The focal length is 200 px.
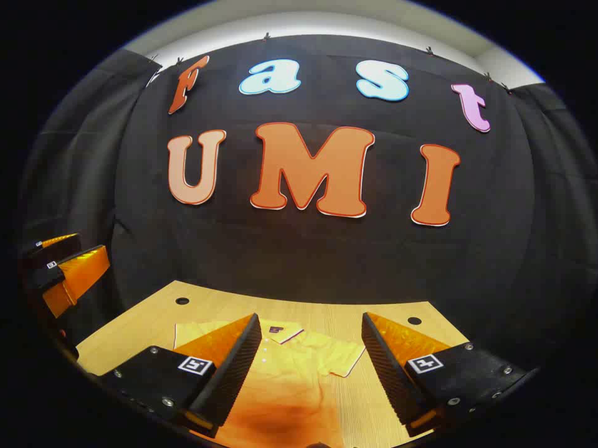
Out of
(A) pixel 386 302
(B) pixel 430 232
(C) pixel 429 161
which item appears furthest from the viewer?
(A) pixel 386 302

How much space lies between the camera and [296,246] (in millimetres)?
632

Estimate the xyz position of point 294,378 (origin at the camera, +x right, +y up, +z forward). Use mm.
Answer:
(-15, -368, 301)

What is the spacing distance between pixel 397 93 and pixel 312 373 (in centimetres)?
90.3

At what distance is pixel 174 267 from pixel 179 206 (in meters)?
0.286

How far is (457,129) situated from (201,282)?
1.176m

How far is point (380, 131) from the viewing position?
0.500 meters

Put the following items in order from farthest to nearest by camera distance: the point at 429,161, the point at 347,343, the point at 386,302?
the point at 386,302 → the point at 429,161 → the point at 347,343

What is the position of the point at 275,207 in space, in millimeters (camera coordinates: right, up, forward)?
(-71, 57, 602)

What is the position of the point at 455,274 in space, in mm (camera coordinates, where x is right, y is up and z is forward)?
(610, -222, 586)

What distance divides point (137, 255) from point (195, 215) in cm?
33.6

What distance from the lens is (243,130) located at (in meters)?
0.554

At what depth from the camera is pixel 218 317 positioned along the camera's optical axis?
0.527 metres

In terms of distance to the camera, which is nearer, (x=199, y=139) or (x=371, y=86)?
(x=371, y=86)

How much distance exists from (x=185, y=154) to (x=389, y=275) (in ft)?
2.885

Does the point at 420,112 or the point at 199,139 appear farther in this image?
the point at 199,139

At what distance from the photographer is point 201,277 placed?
719mm

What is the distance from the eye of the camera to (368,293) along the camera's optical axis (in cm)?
65.0

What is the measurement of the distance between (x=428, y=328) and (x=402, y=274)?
241 mm

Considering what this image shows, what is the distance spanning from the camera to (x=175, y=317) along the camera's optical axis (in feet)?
1.567

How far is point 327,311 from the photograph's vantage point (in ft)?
2.027

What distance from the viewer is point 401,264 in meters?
0.603
